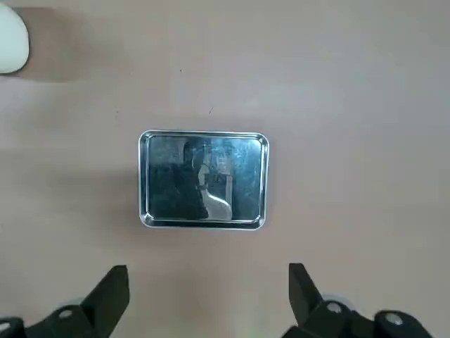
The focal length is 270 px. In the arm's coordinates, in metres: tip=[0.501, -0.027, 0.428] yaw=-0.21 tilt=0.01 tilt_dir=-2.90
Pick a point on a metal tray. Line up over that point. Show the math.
Metal tray: at (204, 179)
Spot straight below the gripper: (224, 171)
Offset right in the picture: about -0.044 m
Offset up in the picture: about -0.015 m
Picture right, in the arm's axes = (cos(yaw), sin(yaw)) = (cos(-0.21), sin(-0.21)) = (0.978, -0.208)
Picture up, in the arm's axes = (-sin(yaw), cos(yaw)) = (0.208, 0.978)
Move = offset right * picture right + offset up * picture up = -0.044 * (0.978, -0.208) + (-0.015) * (0.208, 0.978) = (-0.046, -0.006) m
New position = tip + move = (0.501, -0.027) + (-0.046, -0.006) = (0.455, -0.033) m
Distance to move = sqrt((-0.046)^2 + (-0.006)^2) = 0.046 m
Lined up before moving (within 0.02 m)? 0.046 >= 0.02, so no
